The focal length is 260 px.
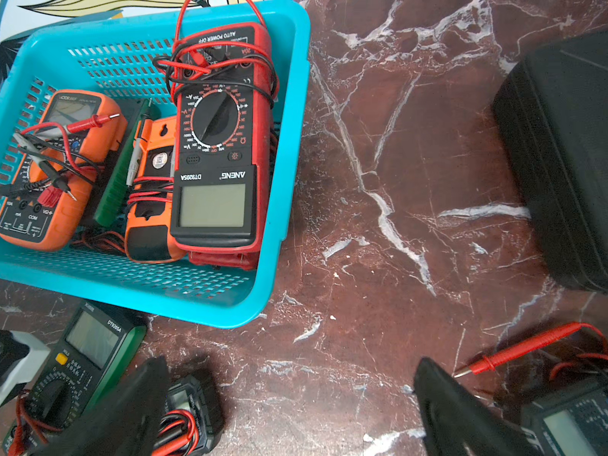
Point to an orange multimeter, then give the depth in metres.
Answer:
[58, 169], 0.254 metres

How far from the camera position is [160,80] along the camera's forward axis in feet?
1.009

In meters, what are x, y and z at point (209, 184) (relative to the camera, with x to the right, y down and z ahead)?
(-0.081, -0.035, 0.214)

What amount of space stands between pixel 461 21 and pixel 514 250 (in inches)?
9.92

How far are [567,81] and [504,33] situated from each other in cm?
12.9

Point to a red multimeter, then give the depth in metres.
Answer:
(220, 138), 0.215 metres

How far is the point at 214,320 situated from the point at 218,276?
9.9 centimetres

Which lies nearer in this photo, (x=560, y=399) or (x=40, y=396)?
(x=560, y=399)

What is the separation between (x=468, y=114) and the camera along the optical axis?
11.29 inches

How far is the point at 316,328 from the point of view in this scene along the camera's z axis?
0.266 m

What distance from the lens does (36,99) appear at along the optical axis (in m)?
0.290

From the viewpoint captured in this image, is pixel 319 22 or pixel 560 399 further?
pixel 319 22

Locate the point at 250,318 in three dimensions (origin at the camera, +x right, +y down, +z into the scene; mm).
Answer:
(-37, 58, 173)

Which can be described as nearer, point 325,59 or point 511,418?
point 511,418

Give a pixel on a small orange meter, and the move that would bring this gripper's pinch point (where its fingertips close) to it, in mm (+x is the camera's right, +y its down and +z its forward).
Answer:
(151, 189), offset (-162, -89, 175)

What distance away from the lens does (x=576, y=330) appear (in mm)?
224

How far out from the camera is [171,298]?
0.186 meters

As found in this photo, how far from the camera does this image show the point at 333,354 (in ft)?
0.849

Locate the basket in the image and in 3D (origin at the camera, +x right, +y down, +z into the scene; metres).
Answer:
(289, 150), at (-0.012, -0.055, 0.194)

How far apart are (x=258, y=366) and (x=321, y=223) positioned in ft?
0.516

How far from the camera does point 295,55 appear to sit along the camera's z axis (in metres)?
0.211
